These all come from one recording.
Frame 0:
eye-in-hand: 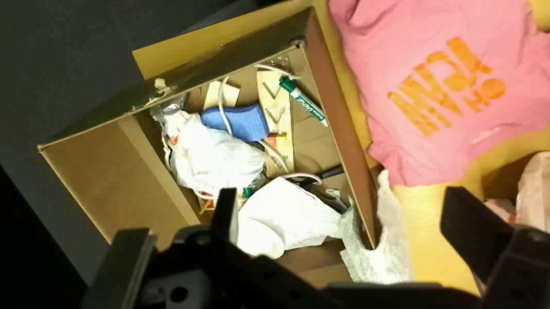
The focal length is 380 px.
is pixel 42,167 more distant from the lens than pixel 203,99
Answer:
Yes.
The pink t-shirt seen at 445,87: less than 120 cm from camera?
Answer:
Yes.
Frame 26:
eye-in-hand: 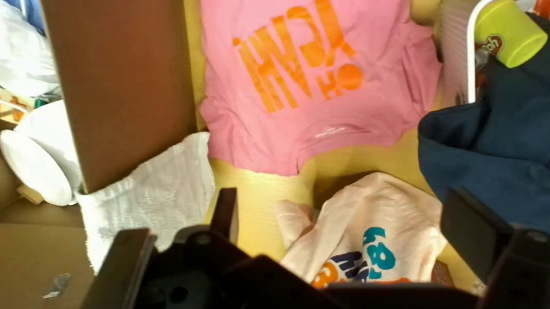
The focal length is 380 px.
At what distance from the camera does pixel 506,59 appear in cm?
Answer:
The depth is 34.1 cm.
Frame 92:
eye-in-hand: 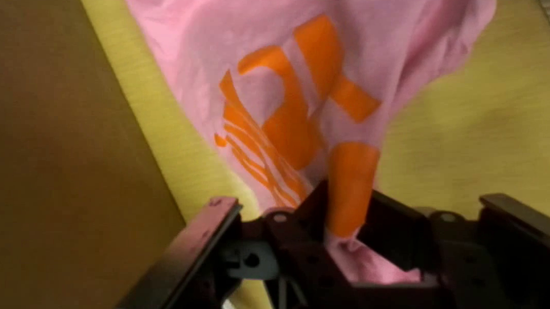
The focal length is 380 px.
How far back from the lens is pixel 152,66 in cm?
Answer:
About 33.7 cm.
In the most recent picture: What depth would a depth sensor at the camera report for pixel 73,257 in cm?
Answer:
23.4 cm from the camera.
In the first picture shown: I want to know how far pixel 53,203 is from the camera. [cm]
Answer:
The camera is 201.1 cm from pixel 53,203.
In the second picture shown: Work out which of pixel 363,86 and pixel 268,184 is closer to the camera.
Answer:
Closer: pixel 363,86
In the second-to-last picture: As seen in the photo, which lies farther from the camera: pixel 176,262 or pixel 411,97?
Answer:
Pixel 411,97 is further.
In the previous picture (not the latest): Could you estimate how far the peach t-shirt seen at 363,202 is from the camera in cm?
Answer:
Depth: 50.2 cm.
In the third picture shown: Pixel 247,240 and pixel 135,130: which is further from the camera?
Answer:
Pixel 135,130, I'd say.
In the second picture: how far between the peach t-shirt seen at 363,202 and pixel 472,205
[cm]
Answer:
Around 37.0 cm.
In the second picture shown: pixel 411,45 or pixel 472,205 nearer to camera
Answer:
Should be pixel 472,205.
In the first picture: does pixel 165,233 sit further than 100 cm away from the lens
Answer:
No.
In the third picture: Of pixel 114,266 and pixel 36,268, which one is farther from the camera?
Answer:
Pixel 114,266 is deeper.
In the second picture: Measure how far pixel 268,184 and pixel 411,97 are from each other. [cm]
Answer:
It's about 25.1 cm.
